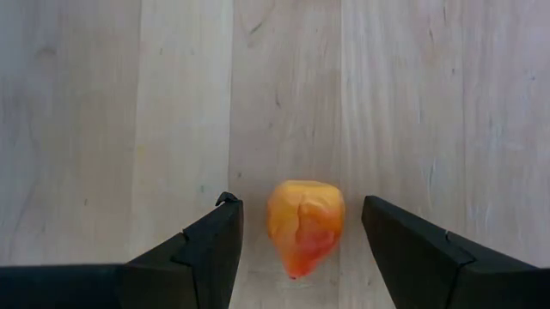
To fit around the orange toy fruit, the fingers should spread two centimetres.
Along the camera's viewing axis, the orange toy fruit is nine centimetres out.
